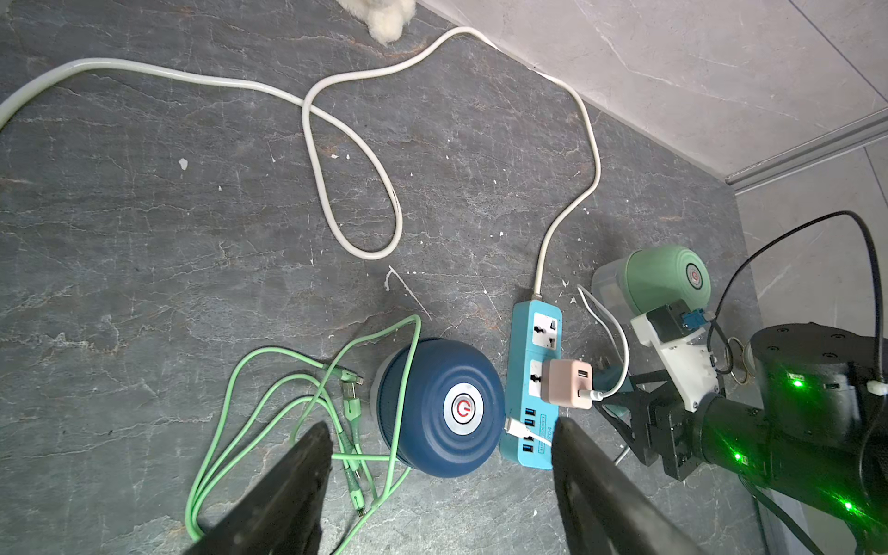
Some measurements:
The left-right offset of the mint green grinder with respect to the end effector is 24.7 centimeters right.
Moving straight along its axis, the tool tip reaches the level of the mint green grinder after 25.0 centimeters.
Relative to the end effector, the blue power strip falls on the right.
